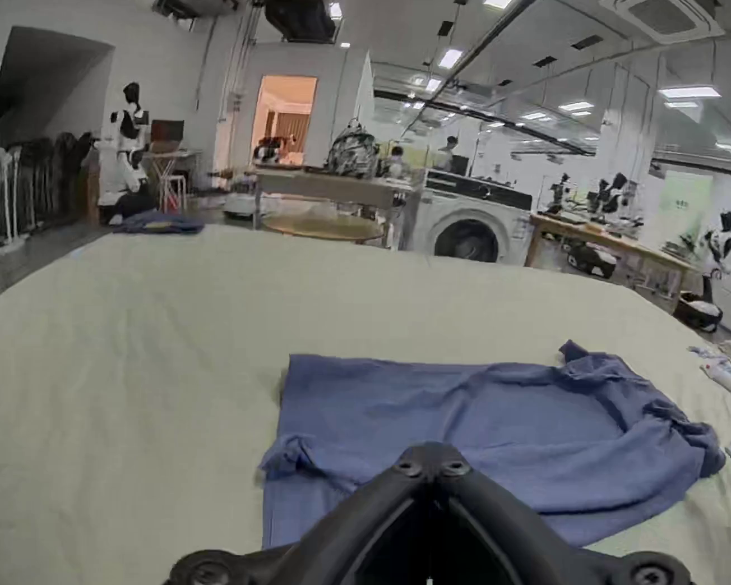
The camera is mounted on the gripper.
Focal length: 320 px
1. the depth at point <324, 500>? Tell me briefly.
Roughly 9.7 in.
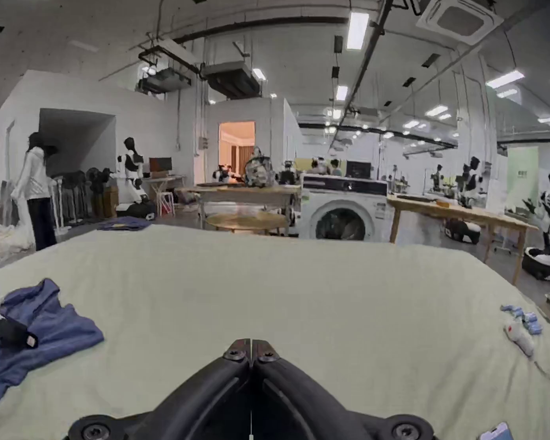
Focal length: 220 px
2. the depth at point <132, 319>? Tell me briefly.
Roughly 15.1 in.
